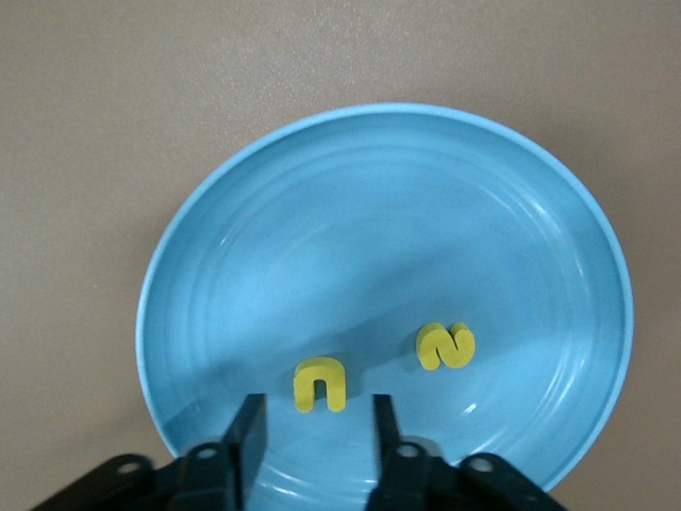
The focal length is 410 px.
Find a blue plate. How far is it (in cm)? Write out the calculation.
Location: (320, 212)
Edge pixels: (136, 332), (629, 279)
Span in pixels = sqrt((629 - 136)^2 + (332 - 279)^2) = 496 px
Real span: about 19.0 cm
Depth = focal length * real span / span in pixels = 410 * 19.0 / 496 = 15.7 cm
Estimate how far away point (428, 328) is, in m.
0.179
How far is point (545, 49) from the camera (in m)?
0.158
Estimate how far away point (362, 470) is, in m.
0.197
